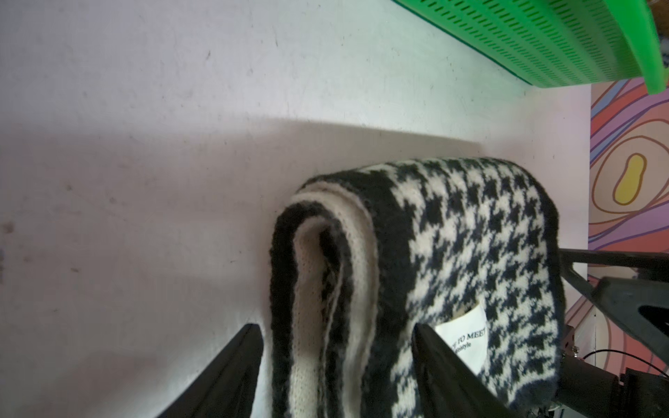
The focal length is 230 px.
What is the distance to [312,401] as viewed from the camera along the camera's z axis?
11.4 centimetres

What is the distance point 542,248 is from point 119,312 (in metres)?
0.26

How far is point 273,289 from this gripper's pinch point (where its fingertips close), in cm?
3.9

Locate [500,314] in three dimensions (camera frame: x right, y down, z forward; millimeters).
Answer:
(117, 72, 164)

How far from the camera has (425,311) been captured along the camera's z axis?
0.368 ft

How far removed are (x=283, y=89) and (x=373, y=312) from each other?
0.346ft

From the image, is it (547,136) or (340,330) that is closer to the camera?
(340,330)

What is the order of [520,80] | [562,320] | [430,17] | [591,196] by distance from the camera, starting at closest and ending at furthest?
[430,17], [562,320], [520,80], [591,196]

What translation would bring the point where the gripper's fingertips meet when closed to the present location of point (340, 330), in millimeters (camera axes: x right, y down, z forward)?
(2, -3, 0)

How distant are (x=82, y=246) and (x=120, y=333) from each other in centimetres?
3.4

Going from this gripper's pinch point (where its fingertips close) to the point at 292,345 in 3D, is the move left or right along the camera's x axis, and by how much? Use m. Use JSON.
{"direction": "left", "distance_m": 0.020}

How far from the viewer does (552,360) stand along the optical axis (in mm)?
195

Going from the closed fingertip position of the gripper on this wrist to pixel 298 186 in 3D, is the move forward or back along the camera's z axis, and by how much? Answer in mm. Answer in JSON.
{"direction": "forward", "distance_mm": 30}

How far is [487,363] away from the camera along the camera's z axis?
0.16m

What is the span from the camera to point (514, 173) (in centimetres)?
16.9

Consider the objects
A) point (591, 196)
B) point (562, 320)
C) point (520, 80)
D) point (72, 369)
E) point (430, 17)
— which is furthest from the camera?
point (591, 196)

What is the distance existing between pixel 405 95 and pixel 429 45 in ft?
0.16

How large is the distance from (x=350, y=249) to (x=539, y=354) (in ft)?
0.69

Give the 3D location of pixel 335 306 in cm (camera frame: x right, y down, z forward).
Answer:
(0.0, 3.9, 9.7)

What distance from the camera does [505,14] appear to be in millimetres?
156

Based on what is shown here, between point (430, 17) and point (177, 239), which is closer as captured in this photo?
point (177, 239)

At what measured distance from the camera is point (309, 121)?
125 mm

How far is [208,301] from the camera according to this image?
0.345ft

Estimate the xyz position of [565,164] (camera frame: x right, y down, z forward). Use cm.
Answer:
(37.3, -6.1, 37.7)

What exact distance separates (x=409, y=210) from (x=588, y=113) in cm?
58.6

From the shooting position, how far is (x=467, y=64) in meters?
0.21

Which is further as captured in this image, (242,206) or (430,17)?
(430,17)
